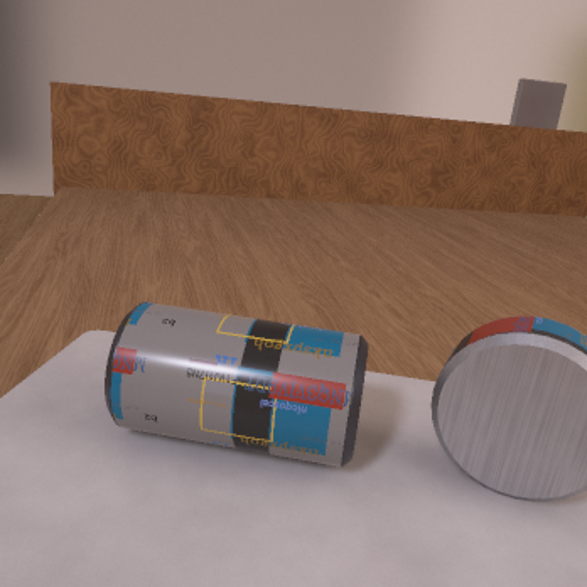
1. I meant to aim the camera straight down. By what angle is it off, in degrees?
71 deg
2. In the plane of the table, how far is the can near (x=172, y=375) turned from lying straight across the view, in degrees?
9 deg
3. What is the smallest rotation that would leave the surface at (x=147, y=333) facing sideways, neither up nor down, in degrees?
56 deg
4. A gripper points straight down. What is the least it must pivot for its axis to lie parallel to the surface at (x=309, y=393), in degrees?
27 deg
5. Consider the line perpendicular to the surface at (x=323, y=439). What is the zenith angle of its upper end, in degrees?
80 deg
